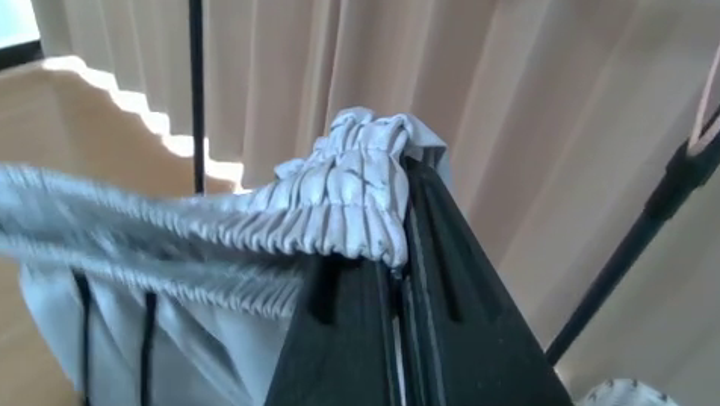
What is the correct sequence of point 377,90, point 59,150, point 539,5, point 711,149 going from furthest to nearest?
point 59,150
point 377,90
point 539,5
point 711,149

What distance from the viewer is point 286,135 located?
116.1 cm

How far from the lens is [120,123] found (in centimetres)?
144.3

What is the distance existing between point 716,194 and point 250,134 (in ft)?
3.07

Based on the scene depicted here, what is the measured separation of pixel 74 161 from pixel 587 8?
1269 mm

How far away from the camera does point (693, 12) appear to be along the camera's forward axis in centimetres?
64.6

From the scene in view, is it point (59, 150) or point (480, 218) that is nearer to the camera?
point (480, 218)

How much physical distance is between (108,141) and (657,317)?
1.40 meters

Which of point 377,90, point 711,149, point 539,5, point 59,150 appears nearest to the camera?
point 711,149

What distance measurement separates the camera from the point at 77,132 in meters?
1.40

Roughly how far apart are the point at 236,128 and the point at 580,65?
0.84 meters

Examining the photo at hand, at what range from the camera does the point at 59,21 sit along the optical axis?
1.42m

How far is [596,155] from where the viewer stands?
819 millimetres

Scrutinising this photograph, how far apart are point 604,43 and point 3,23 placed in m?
1.85

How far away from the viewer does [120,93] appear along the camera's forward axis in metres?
1.46

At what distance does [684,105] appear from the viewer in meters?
0.71

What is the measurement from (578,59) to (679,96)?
148 mm

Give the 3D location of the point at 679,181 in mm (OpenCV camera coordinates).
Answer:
(280, -19, 433)

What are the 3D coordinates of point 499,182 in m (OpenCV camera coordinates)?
(0.266, -0.039, 0.940)

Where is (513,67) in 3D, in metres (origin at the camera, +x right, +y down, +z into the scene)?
(0.252, -0.222, 0.809)

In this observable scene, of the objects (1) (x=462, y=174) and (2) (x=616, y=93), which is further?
(1) (x=462, y=174)

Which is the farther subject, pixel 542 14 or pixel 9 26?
pixel 9 26

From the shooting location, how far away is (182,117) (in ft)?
4.53
